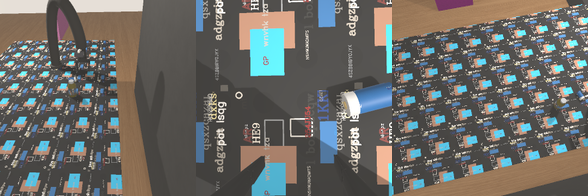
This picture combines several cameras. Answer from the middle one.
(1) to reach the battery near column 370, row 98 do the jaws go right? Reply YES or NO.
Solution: YES
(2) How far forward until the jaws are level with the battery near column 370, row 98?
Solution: Still 6 millimetres.
